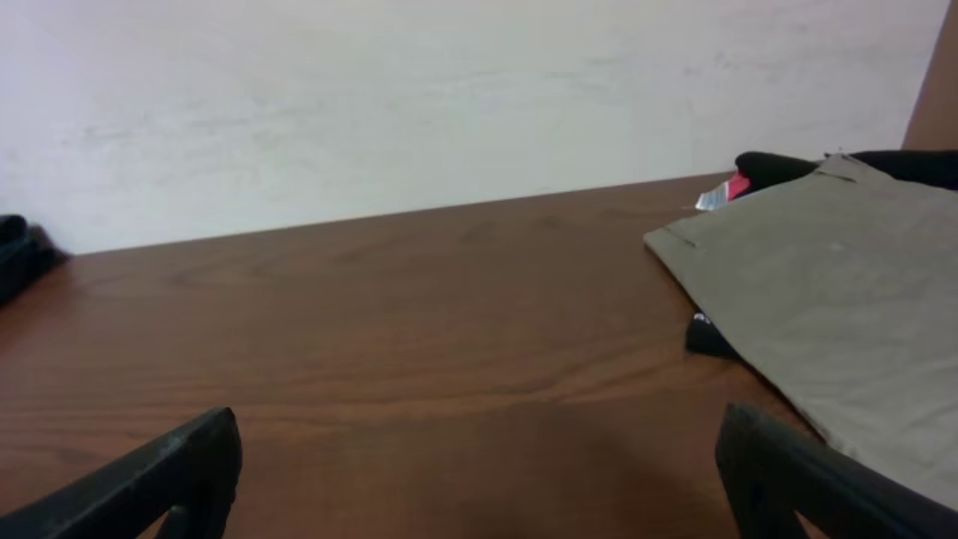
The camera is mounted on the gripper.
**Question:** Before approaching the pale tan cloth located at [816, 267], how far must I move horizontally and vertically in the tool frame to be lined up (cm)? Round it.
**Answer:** 26 right / 8 down

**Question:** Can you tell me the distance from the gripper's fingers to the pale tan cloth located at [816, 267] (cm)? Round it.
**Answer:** 38

